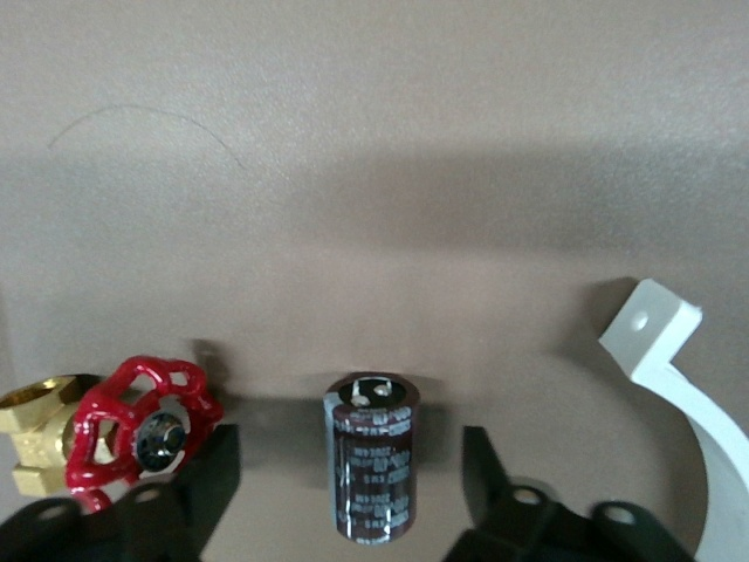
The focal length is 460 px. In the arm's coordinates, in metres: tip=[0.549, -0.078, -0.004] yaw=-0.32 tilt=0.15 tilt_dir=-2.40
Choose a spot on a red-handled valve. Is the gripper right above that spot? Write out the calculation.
Red-handled valve: at (139, 417)
Going straight down, the gripper lands at: (349, 457)
Error right in the image: about -0.055 m
Error up in the image: about 0.032 m
Image right, in the arm's axes = (cos(yaw), sin(yaw)) = (cos(-0.32), sin(-0.32)) = (0.949, -0.315)
Image up, in the arm's axes = (-sin(yaw), cos(yaw)) = (0.315, 0.949)
Move = error right * image right + error up * image up = -0.055 * (0.949, -0.315) + 0.032 * (0.315, 0.949) = (-0.042, 0.048) m
Target = tip + move = (0.549, -0.078) + (-0.042, 0.048) = (0.507, -0.030) m
Length of the move = sqrt((-0.042)^2 + 0.048^2) = 0.064 m
Lined up (within 0.02 m)? 0.064 >= 0.02, so no
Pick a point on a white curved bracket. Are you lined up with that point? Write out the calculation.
White curved bracket: at (672, 386)
Going straight down, the gripper lands at: (349, 457)
Error right in the image: about 0.094 m
Error up in the image: about 0.042 m
Image right, in the arm's axes = (cos(yaw), sin(yaw)) = (cos(-0.32), sin(-0.32)) = (0.949, -0.315)
Image up, in the arm's axes = (-sin(yaw), cos(yaw)) = (0.315, 0.949)
Move = error right * image right + error up * image up = 0.094 * (0.949, -0.315) + 0.042 * (0.315, 0.949) = (0.102, 0.010) m
Target = tip + move = (0.549, -0.078) + (0.102, 0.010) = (0.651, -0.068) m
Length of the move = sqrt(0.102^2 + 0.010^2) = 0.102 m
Lined up (within 0.02 m)? 0.102 >= 0.02, so no
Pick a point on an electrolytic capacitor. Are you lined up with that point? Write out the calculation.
Electrolytic capacitor: at (371, 457)
Going straight down, the gripper lands at: (349, 457)
Error right in the image: about 0.011 m
Error up in the image: about 0.018 m
Image right, in the arm's axes = (cos(yaw), sin(yaw)) = (cos(-0.32), sin(-0.32)) = (0.949, -0.315)
Image up, in the arm's axes = (-sin(yaw), cos(yaw)) = (0.315, 0.949)
Move = error right * image right + error up * image up = 0.011 * (0.949, -0.315) + 0.018 * (0.315, 0.949) = (0.016, 0.014) m
Target = tip + move = (0.549, -0.078) + (0.016, 0.014) = (0.565, -0.064) m
Length of the move = sqrt(0.016^2 + 0.014^2) = 0.021 m
Lined up (within 0.02 m)? 0.021 >= 0.02, so no
